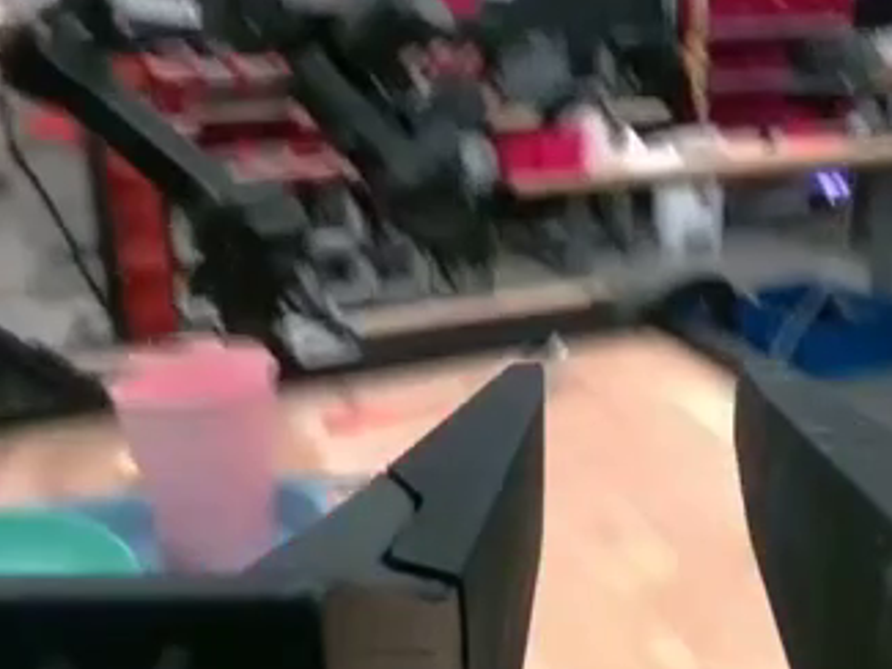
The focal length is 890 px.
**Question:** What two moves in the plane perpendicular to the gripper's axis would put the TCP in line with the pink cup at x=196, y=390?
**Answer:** left by 20.1 centimetres, down by 18.6 centimetres

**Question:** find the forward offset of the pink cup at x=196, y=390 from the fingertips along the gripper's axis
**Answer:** 32.3 centimetres

